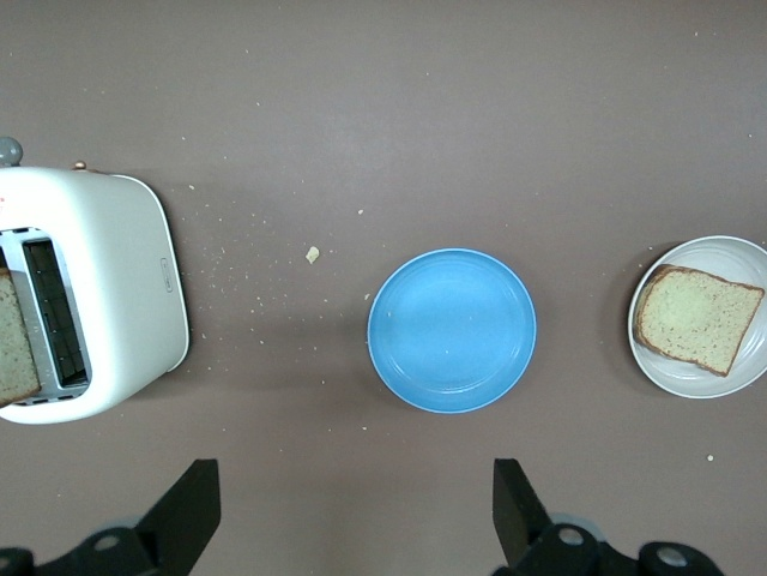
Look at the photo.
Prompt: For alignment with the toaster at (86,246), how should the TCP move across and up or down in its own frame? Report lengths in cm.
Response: The sideways and vertical offset from the gripper's axis to the toaster at (86,246) is 24.2 centimeters left and 8.1 centimeters up.

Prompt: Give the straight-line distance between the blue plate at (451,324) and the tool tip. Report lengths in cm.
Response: The gap from the gripper tips to the blue plate at (451,324) is around 40.8 centimeters.

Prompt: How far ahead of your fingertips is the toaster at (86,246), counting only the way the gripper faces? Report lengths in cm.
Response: The forward offset of the toaster at (86,246) from the gripper's fingertips along the tool axis is 22.9 centimeters.

